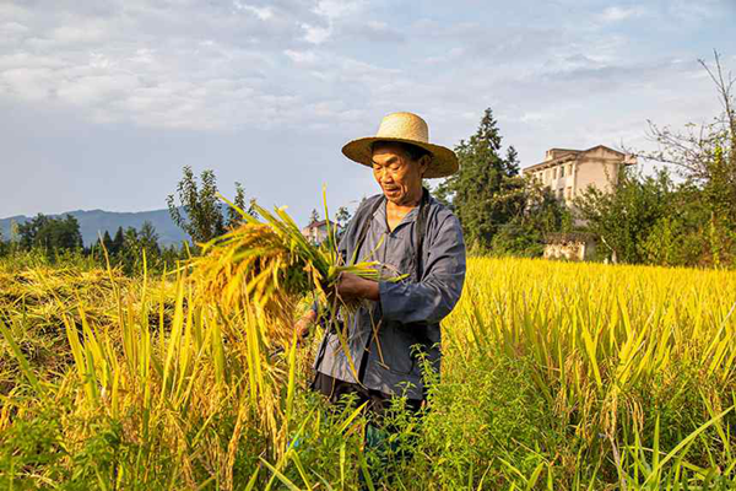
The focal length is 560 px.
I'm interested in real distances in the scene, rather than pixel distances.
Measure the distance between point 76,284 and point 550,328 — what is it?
12.5ft

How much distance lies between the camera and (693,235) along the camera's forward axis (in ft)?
40.8

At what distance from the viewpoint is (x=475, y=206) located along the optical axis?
109 ft

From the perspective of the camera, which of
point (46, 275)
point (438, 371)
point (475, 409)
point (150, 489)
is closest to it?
point (150, 489)

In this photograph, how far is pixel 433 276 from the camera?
1.93 meters

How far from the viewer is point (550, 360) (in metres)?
2.52

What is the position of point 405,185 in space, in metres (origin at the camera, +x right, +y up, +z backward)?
(0.14, 0.23, -2.14)

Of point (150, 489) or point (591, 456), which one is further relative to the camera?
point (591, 456)

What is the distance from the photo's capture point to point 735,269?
931 centimetres

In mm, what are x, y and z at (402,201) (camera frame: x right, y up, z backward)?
(134, 167, -2166)

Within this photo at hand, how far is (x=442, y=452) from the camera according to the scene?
5.76ft

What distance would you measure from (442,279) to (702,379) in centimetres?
151

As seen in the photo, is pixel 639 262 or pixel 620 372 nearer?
pixel 620 372

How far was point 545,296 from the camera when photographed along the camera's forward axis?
4043 mm

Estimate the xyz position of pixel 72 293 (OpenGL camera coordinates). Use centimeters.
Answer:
(-240, -39, -459)

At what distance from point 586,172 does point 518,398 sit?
1688 inches

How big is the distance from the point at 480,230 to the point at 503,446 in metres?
31.1

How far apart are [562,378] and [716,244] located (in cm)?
1030

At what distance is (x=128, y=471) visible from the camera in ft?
4.04

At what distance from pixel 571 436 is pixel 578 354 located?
1.21 ft

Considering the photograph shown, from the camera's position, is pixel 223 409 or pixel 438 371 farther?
pixel 438 371

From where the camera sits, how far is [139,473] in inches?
50.8

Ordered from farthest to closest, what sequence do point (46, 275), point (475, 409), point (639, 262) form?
point (639, 262)
point (46, 275)
point (475, 409)
